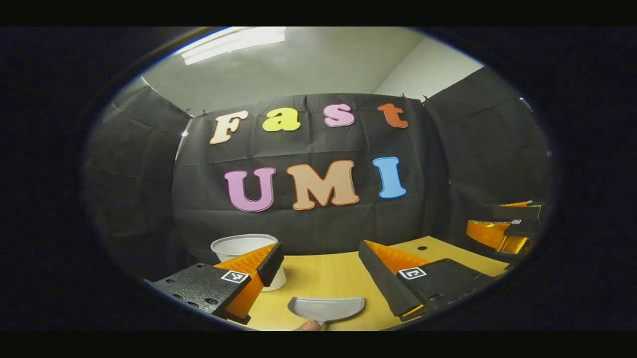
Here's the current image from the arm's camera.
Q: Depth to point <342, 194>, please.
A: 590 millimetres.
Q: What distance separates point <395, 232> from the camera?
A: 588 millimetres.
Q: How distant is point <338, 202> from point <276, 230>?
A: 269 millimetres.
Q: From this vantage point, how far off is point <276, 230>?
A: 583 millimetres.
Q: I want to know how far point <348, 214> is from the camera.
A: 587 millimetres.
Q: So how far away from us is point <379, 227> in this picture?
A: 587 millimetres.
